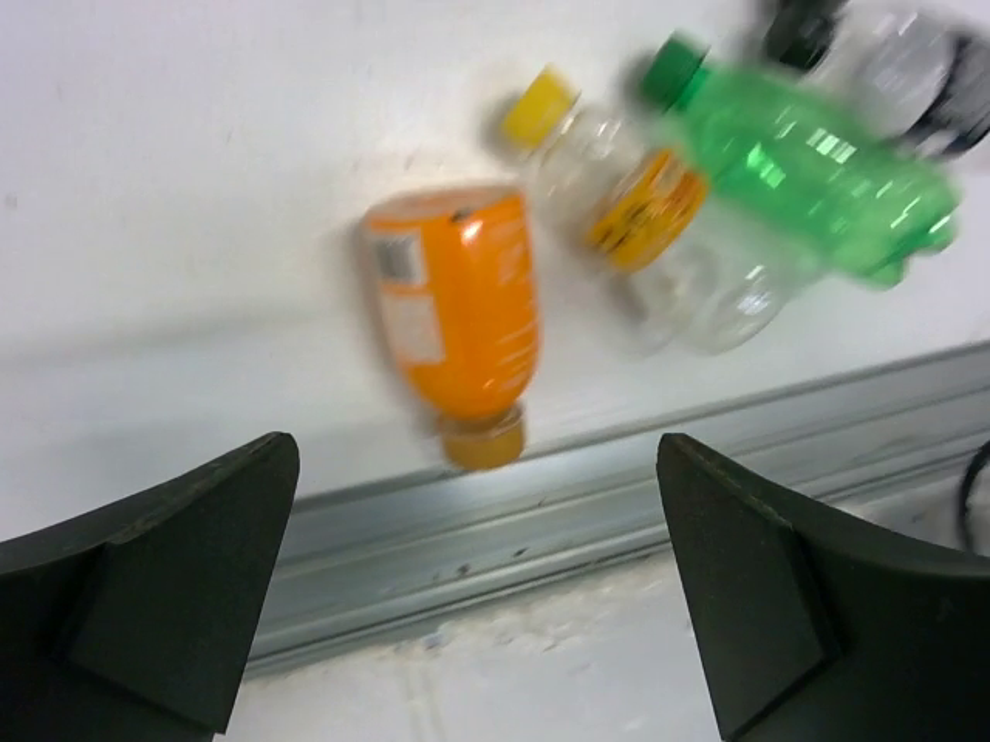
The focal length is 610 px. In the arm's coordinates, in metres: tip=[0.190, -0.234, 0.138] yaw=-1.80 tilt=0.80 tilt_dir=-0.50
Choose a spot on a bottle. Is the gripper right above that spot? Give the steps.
Bottle: pixel (449, 251)
Going straight down, the gripper lands at: (423, 393)
Offset right in the picture ≈ 0.006 m
Offset up in the picture ≈ 0.053 m
Picture right, in the arm's axes = (cos(yaw), sin(yaw)) = (cos(-1.80), sin(-1.80)) = (-0.227, -0.974)
Picture up, in the arm's axes = (-sin(yaw), cos(yaw)) = (0.974, -0.227)
Move = offset right × picture right + offset up × picture up = 0.006 × (-0.227, -0.974) + 0.053 × (0.974, -0.227) = (0.050, -0.018) m
New position = tip + move = (0.190, -0.234) + (0.050, -0.018) = (0.240, -0.252) m
Distance to move = √(0.050² + (-0.018)²) = 0.053 m
Lined up (within 0.02 m)? 0.053 ≥ 0.02, so no
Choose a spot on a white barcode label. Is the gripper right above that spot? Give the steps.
White barcode label: pixel (396, 251)
Going straight down, the gripper lands at: (423, 393)
Offset right in the picture ≈ -0.011 m
Offset up in the picture ≈ 0.054 m
Picture right, in the arm's axes = (cos(yaw), sin(yaw)) = (cos(-1.80), sin(-1.80)) = (-0.227, -0.974)
Picture up, in the arm's axes = (-sin(yaw), cos(yaw)) = (0.974, -0.227)
Move = offset right × picture right + offset up × picture up = -0.011 × (-0.227, -0.974) + 0.054 × (0.974, -0.227) = (0.055, -0.002) m
New position = tip + move = (0.190, -0.234) + (0.055, -0.002) = (0.245, -0.236) m
Distance to move = √(0.055² + (-0.002)²) = 0.055 m
Lined up (within 0.02 m)? 0.055 ≥ 0.02, so no
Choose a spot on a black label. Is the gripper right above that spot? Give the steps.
Black label: pixel (953, 124)
Going straight down, the gripper lands at: (423, 393)
Offset right in the picture ≈ 0.257 m
Offset up in the picture ≈ 0.119 m
Picture right, in the arm's axes = (cos(yaw), sin(yaw)) = (cos(-1.80), sin(-1.80)) = (-0.227, -0.974)
Picture up, in the arm's axes = (-sin(yaw), cos(yaw)) = (0.974, -0.227)
Move = offset right × picture right + offset up × picture up = 0.257 × (-0.227, -0.974) + 0.119 × (0.974, -0.227) = (0.058, -0.277) m
New position = tip + move = (0.190, -0.234) + (0.058, -0.277) = (0.248, -0.511) m
Distance to move = √(0.058² + (-0.277)²) = 0.283 m
Lined up (within 0.02 m)? 0.283 ≥ 0.02, so no
